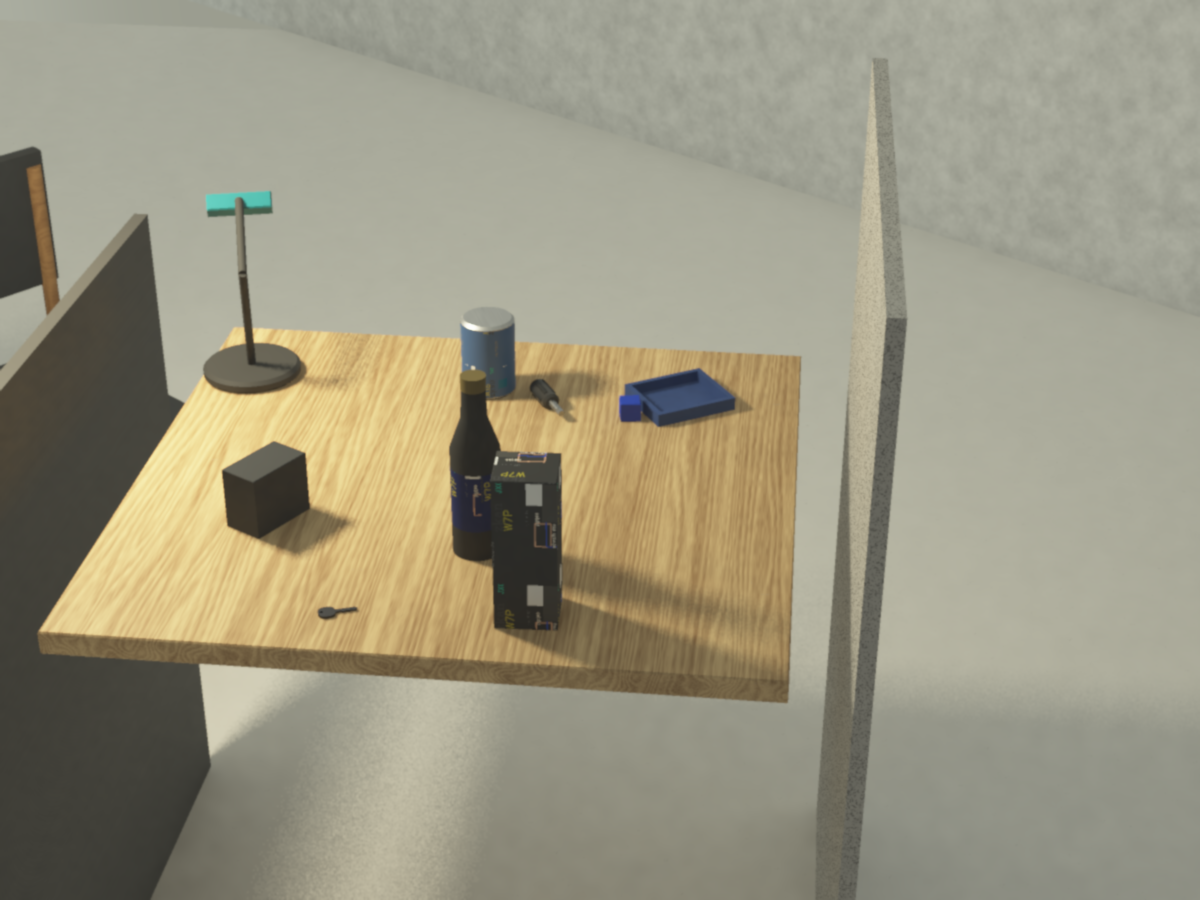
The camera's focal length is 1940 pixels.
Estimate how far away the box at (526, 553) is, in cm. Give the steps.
Real size: about 20.2 cm
Edges: (526, 452), (526, 629)
Size in pixels = 629 - 452 = 177 px
Depth = focal length * real size / size in pixels = 1940 * 20.2 / 177 = 221.4 cm
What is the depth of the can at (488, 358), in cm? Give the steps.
Real size: about 12.5 cm
Edges: (487, 307), (489, 399)
Size in pixels = sqrt((489 - 487)^2 + (399 - 307)^2) = 92 px
Depth = focal length * real size / size in pixels = 1940 * 12.5 / 92 = 263.6 cm
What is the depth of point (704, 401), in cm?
264.9
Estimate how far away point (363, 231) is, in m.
5.36
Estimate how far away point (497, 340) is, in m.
2.61
